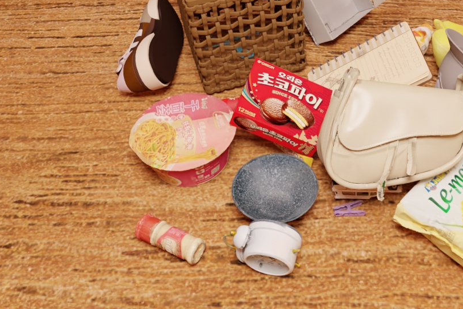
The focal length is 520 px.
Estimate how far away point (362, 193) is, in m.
0.837
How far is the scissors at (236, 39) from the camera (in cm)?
117.0
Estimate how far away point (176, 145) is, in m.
0.879
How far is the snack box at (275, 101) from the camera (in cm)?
92.1
